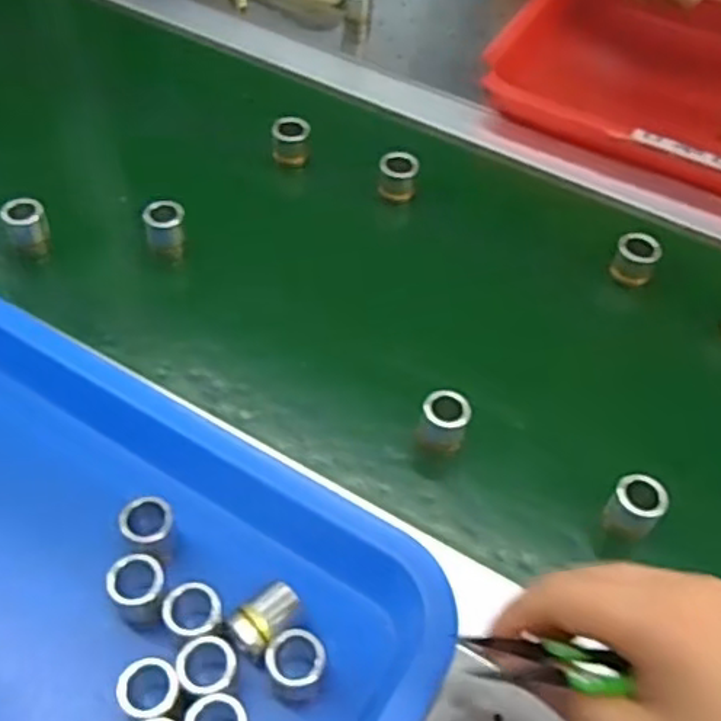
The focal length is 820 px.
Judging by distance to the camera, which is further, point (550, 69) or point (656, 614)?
point (550, 69)

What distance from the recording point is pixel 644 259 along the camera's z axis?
0.508 m

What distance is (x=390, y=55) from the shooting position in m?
0.668

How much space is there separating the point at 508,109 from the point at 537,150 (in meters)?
0.036

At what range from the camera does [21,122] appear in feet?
2.792

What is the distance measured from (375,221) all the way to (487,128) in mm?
116

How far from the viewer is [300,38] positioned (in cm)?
68.1

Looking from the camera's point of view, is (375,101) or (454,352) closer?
(454,352)

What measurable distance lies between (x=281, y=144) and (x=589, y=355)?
254mm

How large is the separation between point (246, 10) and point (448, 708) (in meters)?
0.579

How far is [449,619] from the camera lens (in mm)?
339

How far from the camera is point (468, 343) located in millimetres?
554

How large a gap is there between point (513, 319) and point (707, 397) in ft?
0.425

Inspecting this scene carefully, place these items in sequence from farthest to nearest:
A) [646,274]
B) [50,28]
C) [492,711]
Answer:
[50,28] > [646,274] > [492,711]

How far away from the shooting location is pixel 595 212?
1.795 feet

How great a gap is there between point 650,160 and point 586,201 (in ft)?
0.184

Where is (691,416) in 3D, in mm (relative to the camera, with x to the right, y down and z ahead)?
(206, 35, 512)

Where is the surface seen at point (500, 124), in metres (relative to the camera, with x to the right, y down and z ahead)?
(0.103, -0.174, 0.604)

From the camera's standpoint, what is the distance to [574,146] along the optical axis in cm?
58.0

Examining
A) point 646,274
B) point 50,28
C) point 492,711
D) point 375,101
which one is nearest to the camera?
point 492,711

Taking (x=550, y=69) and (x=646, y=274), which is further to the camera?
(x=550, y=69)

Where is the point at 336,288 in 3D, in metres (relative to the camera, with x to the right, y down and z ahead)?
(-0.016, -0.049, 0.558)

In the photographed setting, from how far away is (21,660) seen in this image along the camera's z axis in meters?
0.498
